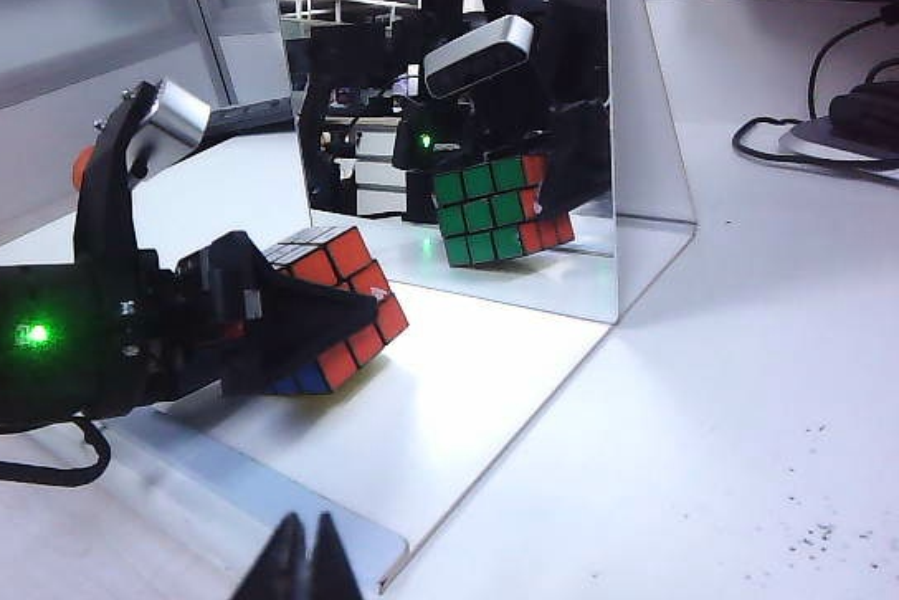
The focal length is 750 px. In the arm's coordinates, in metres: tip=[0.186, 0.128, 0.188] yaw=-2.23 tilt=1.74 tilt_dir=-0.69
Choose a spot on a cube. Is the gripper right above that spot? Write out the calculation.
Cube: at (352, 252)
Spot straight below the gripper: below the image
Offset right in the image ≈ -0.020 m
Offset up in the image ≈ 0.234 m
Image right, in the arm's axes = (cos(yaw), sin(yaw)) = (cos(-2.23), sin(-2.23)) = (-0.612, -0.790)
Image up, in the arm's axes = (-sin(yaw), cos(yaw)) = (0.790, -0.612)
Move = offset right · image right + offset up · image up = -0.020 · (-0.612, -0.790) + 0.234 · (0.790, -0.612) = (0.197, -0.127) m
Target = tip + move = (0.186, 0.128) + (0.197, -0.127) = (0.383, 0.001) m
Length of the move = √(0.197² + (-0.127)²) = 0.234 m
Lined up (within 0.02 m)? 0.234 ≥ 0.02, so no
